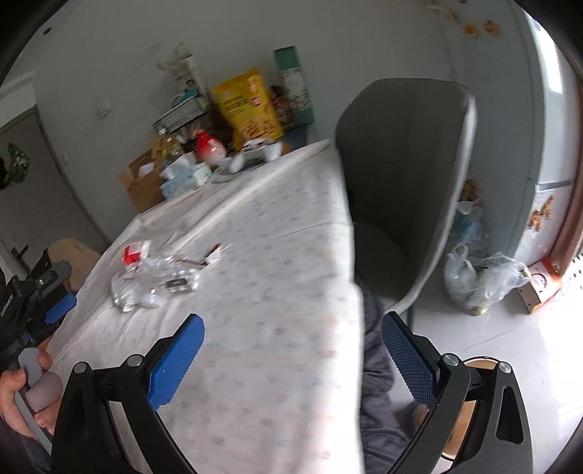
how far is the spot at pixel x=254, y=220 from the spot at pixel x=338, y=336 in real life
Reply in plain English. Straight-line distance, the spot at pixel x=338, y=336 to the spot at pixel x=254, y=220: 237 millimeters.
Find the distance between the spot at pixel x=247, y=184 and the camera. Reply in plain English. From the viewpoint of this photo, the spot at pixel x=247, y=184 is 426 millimeters away.
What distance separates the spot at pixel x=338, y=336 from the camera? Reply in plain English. The spot at pixel x=338, y=336 has a depth from the camera of 184 millimeters.
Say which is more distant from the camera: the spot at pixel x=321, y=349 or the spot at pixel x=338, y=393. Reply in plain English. Of the spot at pixel x=321, y=349 and the spot at pixel x=338, y=393, the one with the larger depth is the spot at pixel x=321, y=349.
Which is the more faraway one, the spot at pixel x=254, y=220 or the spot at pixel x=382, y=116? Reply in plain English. Between the spot at pixel x=254, y=220 and the spot at pixel x=382, y=116, the more distant from the lens is the spot at pixel x=382, y=116.
